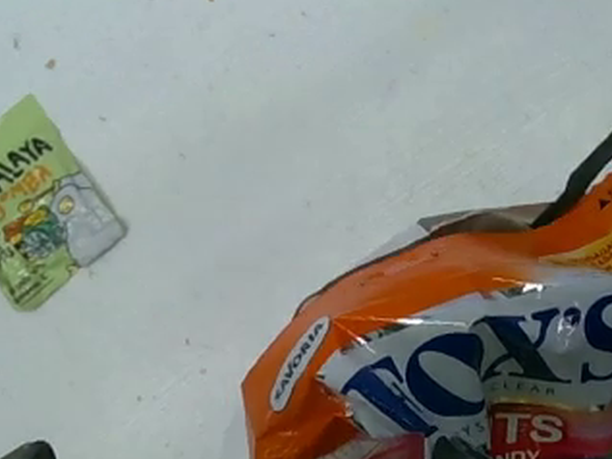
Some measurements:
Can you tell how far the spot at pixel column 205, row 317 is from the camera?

Depth: 418 mm.

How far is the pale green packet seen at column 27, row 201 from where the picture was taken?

Somewhere near 438 mm.

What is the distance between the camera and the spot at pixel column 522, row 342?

Estimated at 155 mm.

